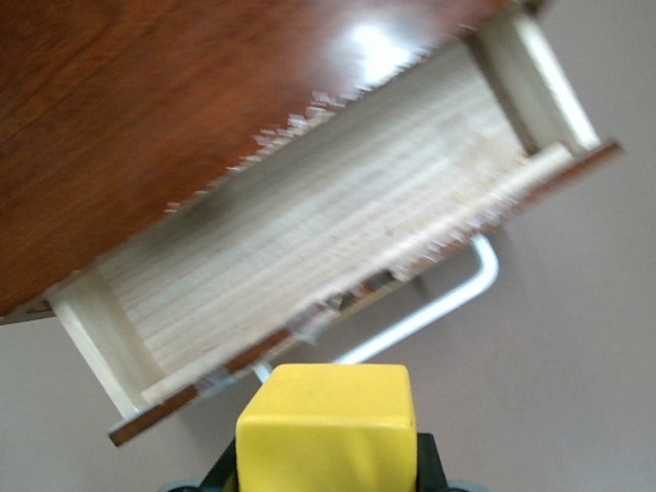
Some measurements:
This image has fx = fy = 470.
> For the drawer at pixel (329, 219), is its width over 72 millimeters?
Yes
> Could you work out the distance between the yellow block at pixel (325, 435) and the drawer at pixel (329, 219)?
19.6 centimeters
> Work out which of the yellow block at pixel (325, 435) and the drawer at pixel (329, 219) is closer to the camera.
The yellow block
